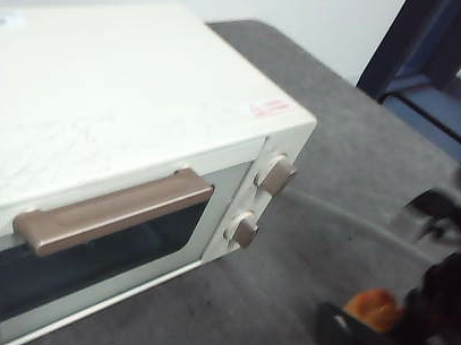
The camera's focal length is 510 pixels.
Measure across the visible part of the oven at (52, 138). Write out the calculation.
True span ≈ 27.1 cm
Opposite edges: (47, 8), (61, 327)
Span in the image = √((61 − 47)² + (327 − 8)²) = 319 px
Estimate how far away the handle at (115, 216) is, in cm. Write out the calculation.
True span ≈ 2.5 cm
Opposite edges: (109, 193), (119, 231)
Span in the image = √((119 − 109)² + (231 − 193)²) = 39 px
Distance = focal length × true span ÷ span in the image = 510 × 2.5 ÷ 39 = 32.7 cm
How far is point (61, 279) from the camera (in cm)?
38.2
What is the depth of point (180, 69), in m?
0.432
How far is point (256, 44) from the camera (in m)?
1.051
